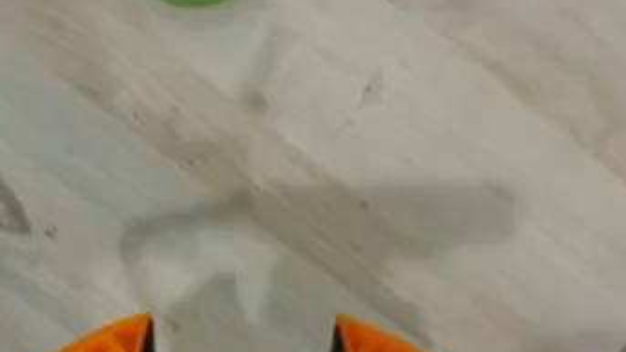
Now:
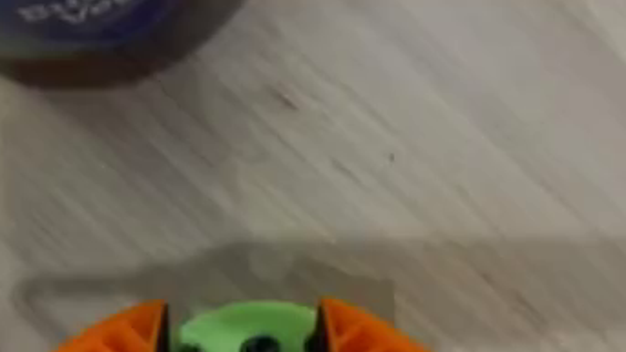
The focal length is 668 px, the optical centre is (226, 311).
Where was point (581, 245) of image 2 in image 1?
out of view
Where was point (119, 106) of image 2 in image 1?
out of view
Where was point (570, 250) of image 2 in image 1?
out of view
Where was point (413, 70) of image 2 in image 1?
out of view
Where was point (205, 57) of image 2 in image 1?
out of view
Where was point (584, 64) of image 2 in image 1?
out of view
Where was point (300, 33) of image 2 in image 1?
out of view
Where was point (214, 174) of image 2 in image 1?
out of view
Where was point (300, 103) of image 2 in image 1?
out of view
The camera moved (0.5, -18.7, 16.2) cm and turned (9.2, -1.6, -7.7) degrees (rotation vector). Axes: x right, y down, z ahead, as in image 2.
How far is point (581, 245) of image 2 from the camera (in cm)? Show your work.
Same point in image 1: out of view, so can't triangulate
Depth ≈ 21.2 cm
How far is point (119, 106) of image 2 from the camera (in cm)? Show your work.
Same point in image 1: out of view, so can't triangulate
Depth ≈ 22.1 cm
